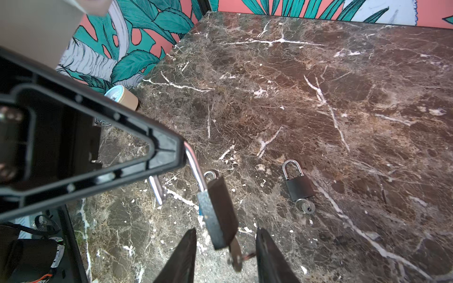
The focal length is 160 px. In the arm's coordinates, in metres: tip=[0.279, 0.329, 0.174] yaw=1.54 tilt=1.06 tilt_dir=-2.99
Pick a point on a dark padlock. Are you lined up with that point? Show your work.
Dark padlock: pixel (218, 210)
Spot straight below the gripper: (222, 237)
Gap right in the picture: about 0.006 m (measured in the arm's xy plane; from this camera angle, the point appears left of the landing spot)
Gap up in the picture: about 0.008 m
Picture right, in the arm's axes = (cos(yaw), sin(yaw)) = (cos(1.54), sin(1.54)) = (0.031, 1.000)
Picture up, in the arm's axes = (-sin(yaw), cos(yaw)) = (-1.000, 0.031)
Move = gap right * picture right + gap up * picture up = 0.006 * (0.031, 1.000) + 0.008 * (-1.000, 0.031) = (-0.008, 0.006) m
Goal = tip + move = (0.279, 0.329) + (-0.008, 0.006) = (0.271, 0.335) m
Distance to move = sqrt((-0.008)^2 + 0.006^2) = 0.010 m
Lined up (within 0.02 m)? 0.010 < 0.02, so yes
